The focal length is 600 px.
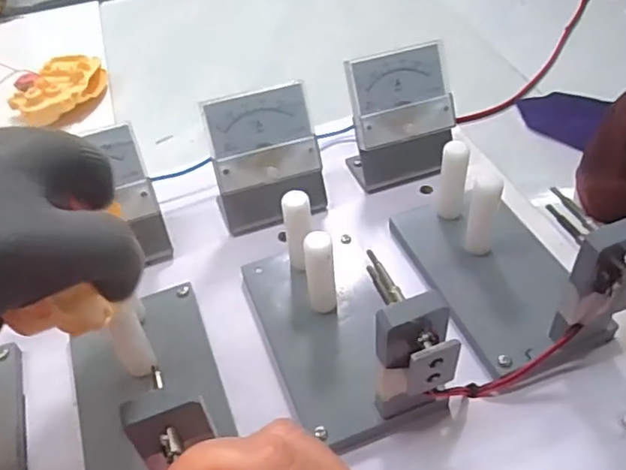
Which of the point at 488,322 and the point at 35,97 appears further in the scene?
the point at 35,97

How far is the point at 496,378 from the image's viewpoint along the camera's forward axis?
11.51 inches

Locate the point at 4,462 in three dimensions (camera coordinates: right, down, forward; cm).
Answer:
(-14.2, 10.5, 27.6)

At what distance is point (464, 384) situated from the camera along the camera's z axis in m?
0.298

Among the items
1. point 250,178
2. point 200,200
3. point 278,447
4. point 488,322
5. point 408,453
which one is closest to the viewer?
point 278,447

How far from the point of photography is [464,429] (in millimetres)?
284

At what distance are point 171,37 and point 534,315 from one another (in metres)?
0.568

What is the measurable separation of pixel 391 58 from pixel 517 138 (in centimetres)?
22.4

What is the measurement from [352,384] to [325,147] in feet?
0.644

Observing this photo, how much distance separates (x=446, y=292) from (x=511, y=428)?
0.260 feet

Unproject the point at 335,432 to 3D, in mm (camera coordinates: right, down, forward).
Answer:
(11, 91, 277)

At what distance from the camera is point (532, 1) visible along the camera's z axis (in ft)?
2.312

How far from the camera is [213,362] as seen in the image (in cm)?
31.7

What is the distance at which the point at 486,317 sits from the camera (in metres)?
0.314

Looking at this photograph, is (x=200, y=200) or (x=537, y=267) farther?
(x=200, y=200)

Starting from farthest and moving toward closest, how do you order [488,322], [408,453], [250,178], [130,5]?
1. [130,5]
2. [250,178]
3. [488,322]
4. [408,453]

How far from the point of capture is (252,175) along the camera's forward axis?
35.8 centimetres

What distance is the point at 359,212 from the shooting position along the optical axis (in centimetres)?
38.7

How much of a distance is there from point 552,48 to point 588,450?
0.476 metres

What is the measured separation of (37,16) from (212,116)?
54.8 centimetres

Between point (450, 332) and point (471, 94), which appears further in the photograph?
point (471, 94)

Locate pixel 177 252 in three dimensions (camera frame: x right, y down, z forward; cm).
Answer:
(-8.3, 1.1, 36.9)

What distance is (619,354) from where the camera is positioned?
12.03 inches
